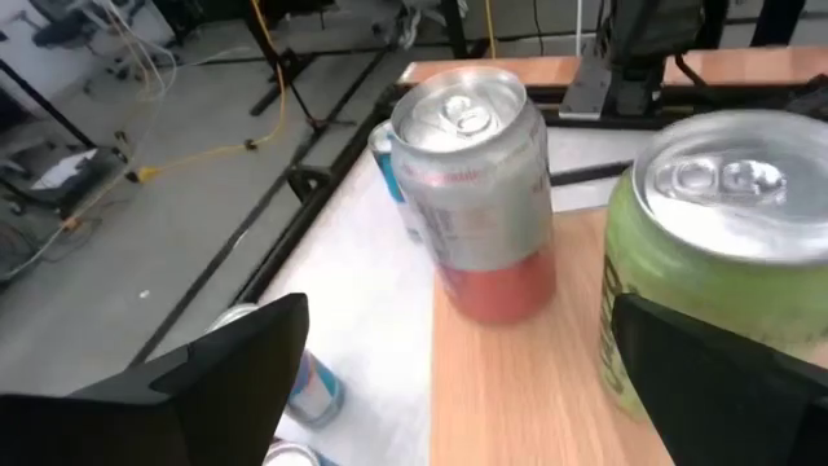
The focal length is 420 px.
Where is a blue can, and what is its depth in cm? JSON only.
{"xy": [317, 394], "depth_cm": 35.2}
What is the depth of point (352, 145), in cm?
63.0
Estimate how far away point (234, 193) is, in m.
2.23
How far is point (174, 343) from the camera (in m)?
1.67
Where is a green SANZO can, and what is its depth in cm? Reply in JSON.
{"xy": [717, 220], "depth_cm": 10.2}
